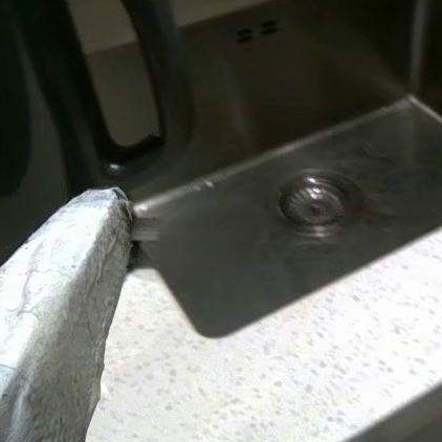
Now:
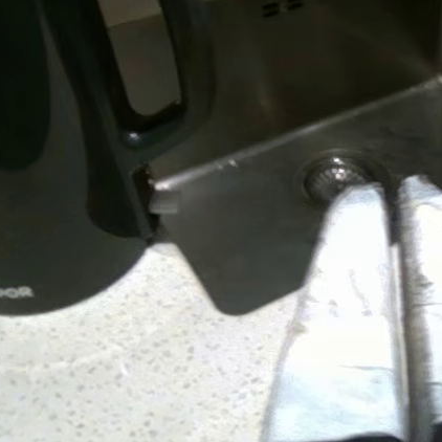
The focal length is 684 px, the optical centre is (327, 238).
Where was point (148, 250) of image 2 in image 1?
[129, 276]
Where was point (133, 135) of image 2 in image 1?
[114, 166]
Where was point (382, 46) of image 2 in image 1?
[354, 68]
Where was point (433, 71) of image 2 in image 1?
[404, 91]
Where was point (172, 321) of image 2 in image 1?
[154, 344]
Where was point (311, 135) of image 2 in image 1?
[286, 155]
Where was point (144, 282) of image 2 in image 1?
[125, 307]
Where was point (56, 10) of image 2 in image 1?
[39, 51]
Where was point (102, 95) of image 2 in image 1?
[83, 129]
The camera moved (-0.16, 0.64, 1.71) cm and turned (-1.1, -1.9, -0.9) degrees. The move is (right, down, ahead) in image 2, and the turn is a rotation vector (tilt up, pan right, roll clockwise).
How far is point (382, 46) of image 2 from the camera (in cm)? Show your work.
Same point in image 1: (354, 68)
Lens distortion: small
Without the rotation = (354, 68) rotated by (1.1, 1.9, 0.9) degrees = (380, 54)
Parallax in y = 54 − 46 = 8 px, too small to triangulate
Depth ≈ 85.0 cm
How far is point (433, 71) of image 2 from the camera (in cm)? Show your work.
Same point in image 1: (404, 91)
Lens distortion: small
Without the rotation = (404, 91) rotated by (1.1, 1.9, 0.9) degrees = (430, 78)
Parallax in y = 78 − 71 = 7 px, too small to triangulate
Depth ≈ 92.5 cm
